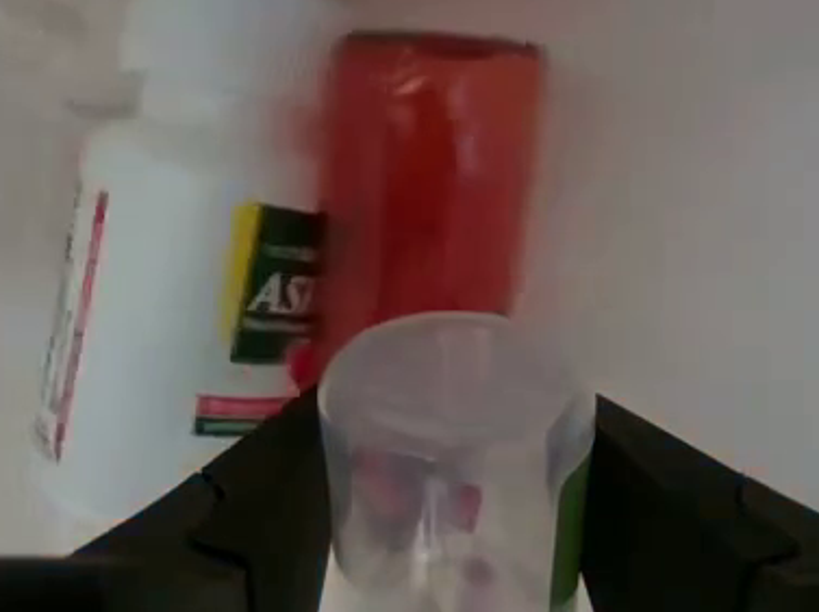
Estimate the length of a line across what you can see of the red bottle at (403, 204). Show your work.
True span ≈ 4.0 cm
Edge pixels: (323, 201), (525, 210)
Apparent span = √((525 - 323)² + (210 - 201)²) = 202 px
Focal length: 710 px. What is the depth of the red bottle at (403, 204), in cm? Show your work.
Depth = focal length · true span / apparent span = 710 · 4.0 / 202 = 14.1 cm
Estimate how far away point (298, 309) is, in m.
0.144
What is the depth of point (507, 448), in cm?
7.5
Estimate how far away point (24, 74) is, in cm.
18.2
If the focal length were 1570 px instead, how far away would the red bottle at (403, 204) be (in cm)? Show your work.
Depth = focal length · true span / apparent span = 1570 · 4.0 / 202 = 31.1 cm
